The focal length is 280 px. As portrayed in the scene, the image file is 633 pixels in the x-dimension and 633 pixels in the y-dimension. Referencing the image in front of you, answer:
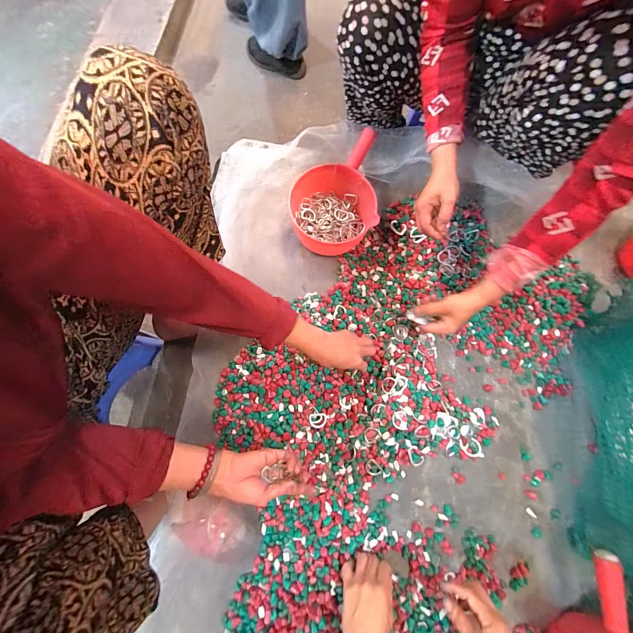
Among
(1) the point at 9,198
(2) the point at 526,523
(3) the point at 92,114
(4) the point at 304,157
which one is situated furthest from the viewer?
(4) the point at 304,157

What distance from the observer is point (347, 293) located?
0.62m

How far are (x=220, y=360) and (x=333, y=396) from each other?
24.4cm

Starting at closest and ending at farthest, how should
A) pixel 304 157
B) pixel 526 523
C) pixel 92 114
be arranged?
pixel 92 114
pixel 526 523
pixel 304 157

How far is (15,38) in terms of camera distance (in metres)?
1.31

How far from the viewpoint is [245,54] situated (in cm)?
102.8

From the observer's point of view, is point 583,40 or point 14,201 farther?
point 583,40

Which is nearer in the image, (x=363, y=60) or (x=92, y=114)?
(x=92, y=114)

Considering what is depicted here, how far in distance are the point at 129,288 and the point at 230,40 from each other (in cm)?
130.7

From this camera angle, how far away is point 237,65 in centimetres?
101.9

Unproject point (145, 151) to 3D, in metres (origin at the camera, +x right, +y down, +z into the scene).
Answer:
(-0.175, -0.168, 0.281)

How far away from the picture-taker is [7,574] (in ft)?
0.66

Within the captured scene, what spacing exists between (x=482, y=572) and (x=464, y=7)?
90.3cm

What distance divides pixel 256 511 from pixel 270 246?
53.8 cm

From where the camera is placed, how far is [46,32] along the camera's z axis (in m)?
1.30

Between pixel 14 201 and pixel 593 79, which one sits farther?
pixel 593 79

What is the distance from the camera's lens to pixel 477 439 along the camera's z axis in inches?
21.45

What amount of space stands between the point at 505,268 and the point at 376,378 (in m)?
0.30

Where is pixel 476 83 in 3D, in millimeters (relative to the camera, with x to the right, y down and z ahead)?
(305, -442, 524)

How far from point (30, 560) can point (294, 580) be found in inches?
16.45

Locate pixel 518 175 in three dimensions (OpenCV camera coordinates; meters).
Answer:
(0.405, -0.283, 0.554)

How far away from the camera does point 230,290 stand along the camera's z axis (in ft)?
1.03

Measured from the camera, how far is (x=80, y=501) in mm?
284
